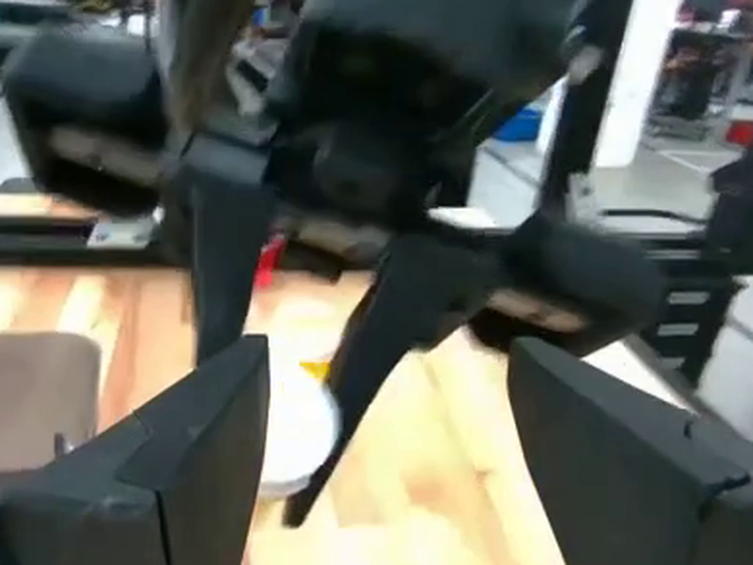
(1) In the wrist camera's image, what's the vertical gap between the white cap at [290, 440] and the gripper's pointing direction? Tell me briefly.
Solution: Moving 0.029 m down aligns it.
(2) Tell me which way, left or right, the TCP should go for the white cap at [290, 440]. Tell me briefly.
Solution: From what I can see, left.
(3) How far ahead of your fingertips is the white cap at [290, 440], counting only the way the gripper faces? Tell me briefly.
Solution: Around 0.016 m to go.
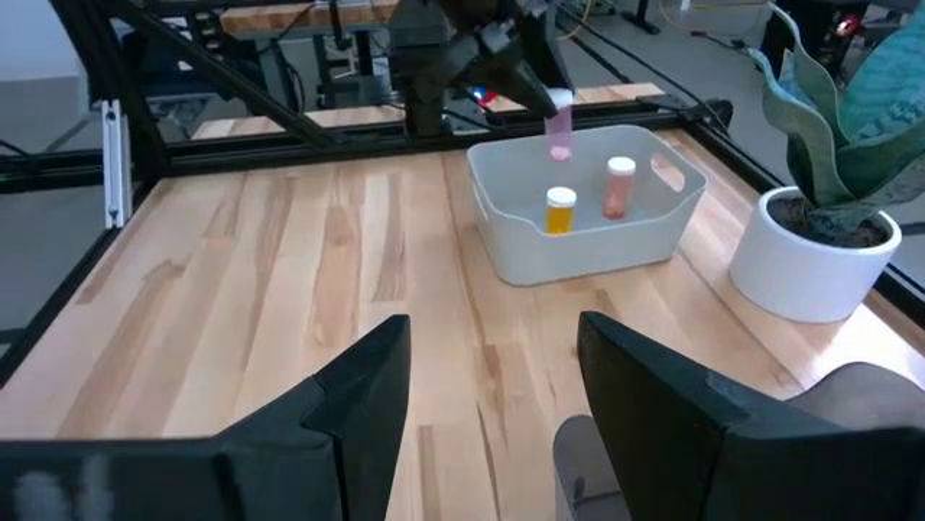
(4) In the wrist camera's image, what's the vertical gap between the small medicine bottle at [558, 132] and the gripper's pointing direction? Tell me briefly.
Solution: Moving 0.013 m up aligns it.
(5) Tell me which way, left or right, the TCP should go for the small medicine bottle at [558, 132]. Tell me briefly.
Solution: From what I can see, right.
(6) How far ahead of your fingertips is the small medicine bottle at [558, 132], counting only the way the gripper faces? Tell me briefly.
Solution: Around 0.333 m to go.
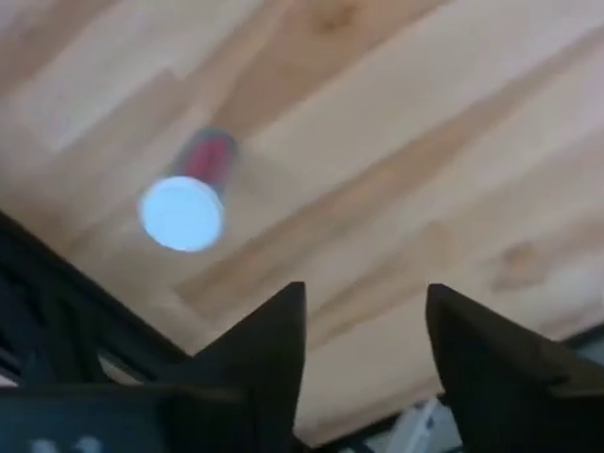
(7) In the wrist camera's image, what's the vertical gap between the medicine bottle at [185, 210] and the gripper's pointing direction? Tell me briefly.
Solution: Moving 0.011 m up aligns it.
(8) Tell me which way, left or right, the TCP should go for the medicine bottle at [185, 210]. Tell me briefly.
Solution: From what I can see, left.
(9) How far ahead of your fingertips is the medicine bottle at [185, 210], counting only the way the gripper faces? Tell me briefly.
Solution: Around 0.045 m to go.
